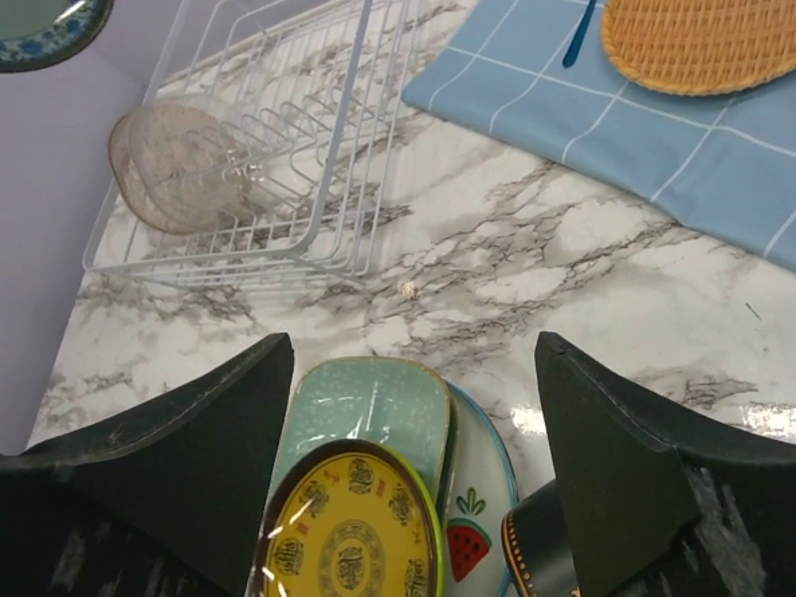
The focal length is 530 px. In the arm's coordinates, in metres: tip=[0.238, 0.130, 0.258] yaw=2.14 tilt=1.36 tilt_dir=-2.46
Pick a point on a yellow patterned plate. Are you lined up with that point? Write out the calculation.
Yellow patterned plate: at (351, 523)
Going straight down, the gripper lands at: (603, 452)
Error right in the image ≈ -0.152 m
Error up in the image ≈ -0.041 m
Image right, in the arm's axes = (cos(yaw), sin(yaw)) = (cos(2.14), sin(2.14)) = (-0.539, 0.842)
Image up, in the arm's axes = (-sin(yaw), cos(yaw)) = (-0.842, -0.539)
Move = error right × image right + error up × image up = -0.152 × (-0.539, 0.842) + (-0.041) × (-0.842, -0.539) = (0.116, -0.106) m
Goal = tip + move = (0.238, 0.130) + (0.116, -0.106) = (0.354, 0.024) m
Length of the move = √(0.116² + (-0.106)²) = 0.157 m
Lined up (within 0.02 m)? 0.157 ≥ 0.02, so no
